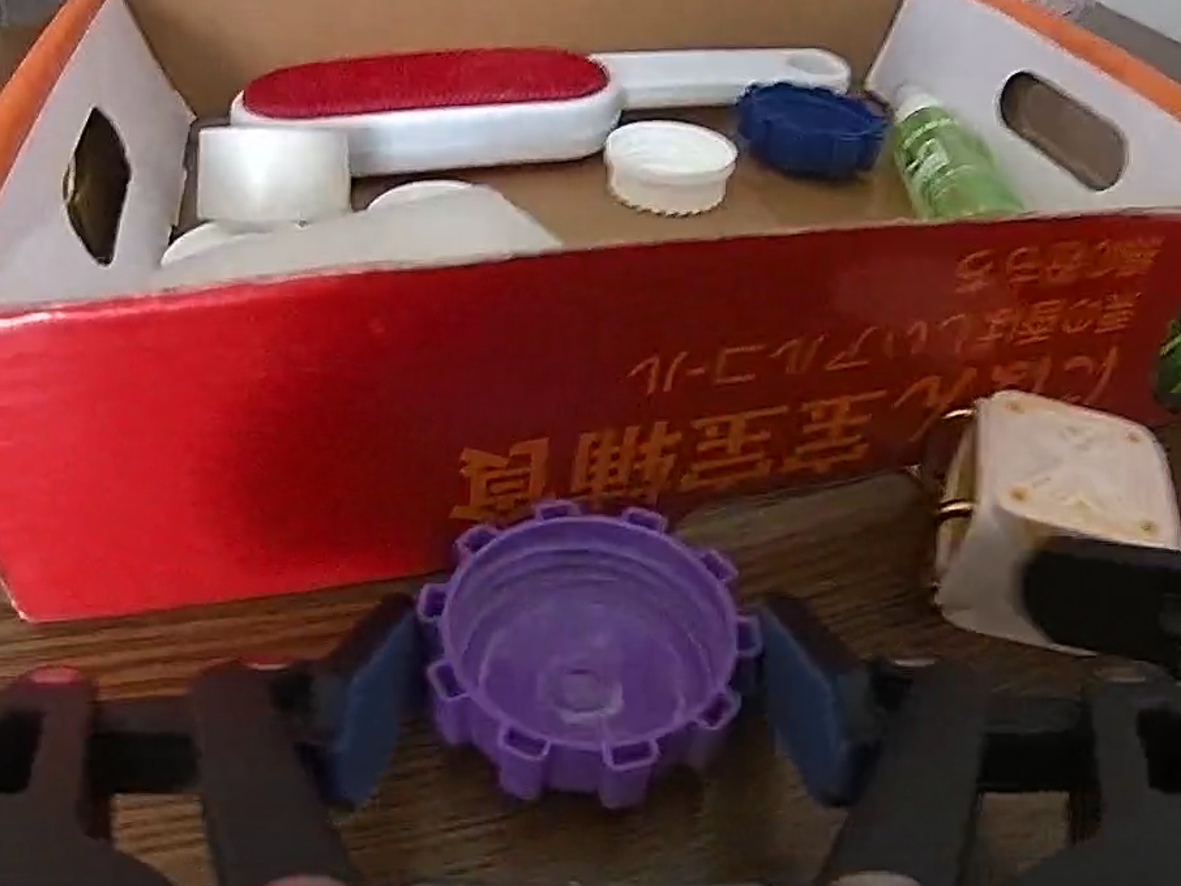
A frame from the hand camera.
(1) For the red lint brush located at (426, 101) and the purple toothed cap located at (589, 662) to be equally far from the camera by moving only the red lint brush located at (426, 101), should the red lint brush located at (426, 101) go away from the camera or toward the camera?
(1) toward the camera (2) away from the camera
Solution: (1)
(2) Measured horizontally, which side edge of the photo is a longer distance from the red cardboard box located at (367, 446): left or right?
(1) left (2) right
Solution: (2)
